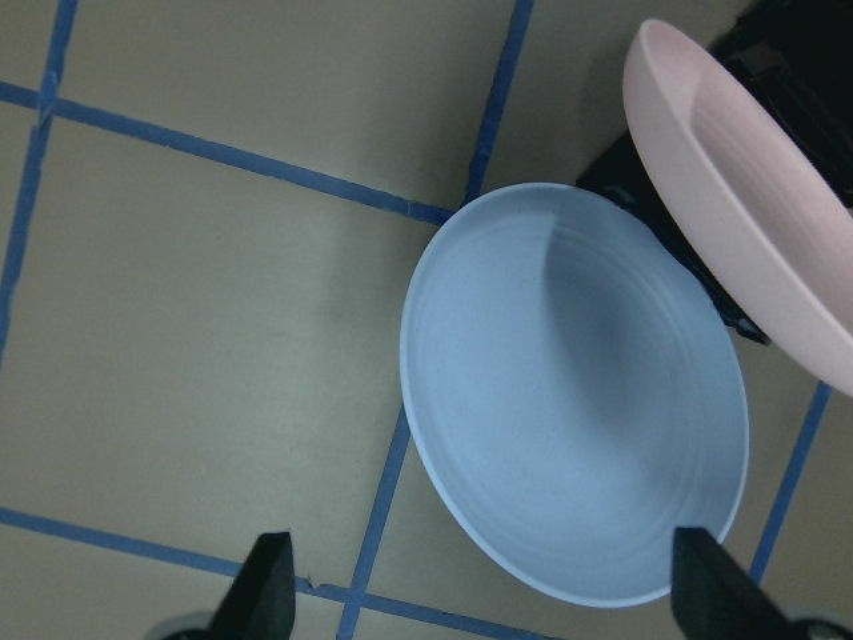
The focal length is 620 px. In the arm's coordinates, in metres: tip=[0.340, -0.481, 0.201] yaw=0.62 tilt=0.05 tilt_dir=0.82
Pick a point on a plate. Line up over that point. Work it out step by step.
Plate: pixel (569, 374)
Going straight down, the gripper lands at: (443, 412)
Offset right in the image ≈ 0.073 m
Offset up in the image ≈ 0.009 m
Image right, in the arm's axes = (cos(yaw), sin(yaw)) = (cos(0.62), sin(0.62)) = (0.814, 0.581)
Image up, in the arm's axes = (-sin(yaw), cos(yaw)) = (-0.581, 0.814)
Move = offset right * image right + offset up * image up = 0.073 * (0.814, 0.581) + 0.009 * (-0.581, 0.814) = (0.054, 0.050) m
Target = tip + move = (0.340, -0.481) + (0.054, 0.050) = (0.394, -0.431) m
Length of the move = sqrt(0.054^2 + 0.050^2) = 0.074 m
Lined up before moving (within 0.02 m)? 0.074 >= 0.02, so no
